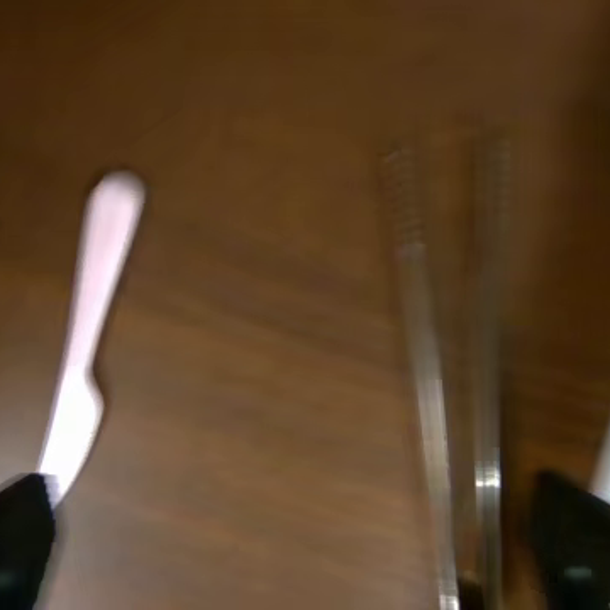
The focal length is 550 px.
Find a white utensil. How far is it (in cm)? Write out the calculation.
Location: (114, 205)
Edges: (56, 504), (120, 173)
Span in the image = sqrt((120 - 56)^2 + (504 - 173)^2) = 337 px
Physical span: about 16.5 cm
Distance from the camera = focal length * physical span / span in the image = 550 * 16.5 / 337 = 26.9 cm
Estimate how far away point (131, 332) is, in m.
0.26
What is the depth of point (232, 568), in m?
0.27
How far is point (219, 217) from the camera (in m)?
0.25
